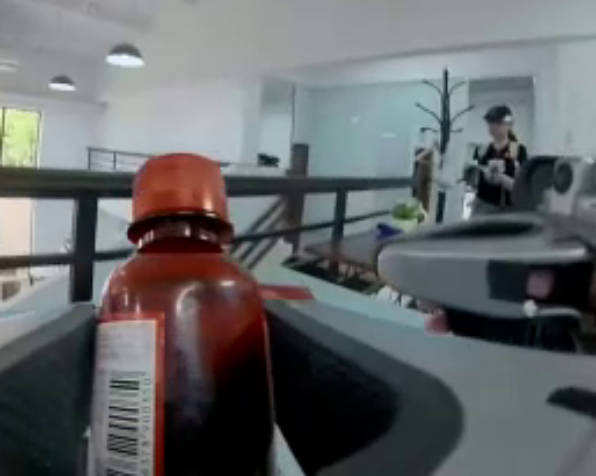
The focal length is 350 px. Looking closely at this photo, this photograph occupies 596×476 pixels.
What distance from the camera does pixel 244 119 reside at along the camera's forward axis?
16.074ft

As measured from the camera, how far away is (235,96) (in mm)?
4886

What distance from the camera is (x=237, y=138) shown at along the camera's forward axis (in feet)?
16.371

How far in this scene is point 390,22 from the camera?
11.755 ft

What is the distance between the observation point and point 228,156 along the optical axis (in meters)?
5.098
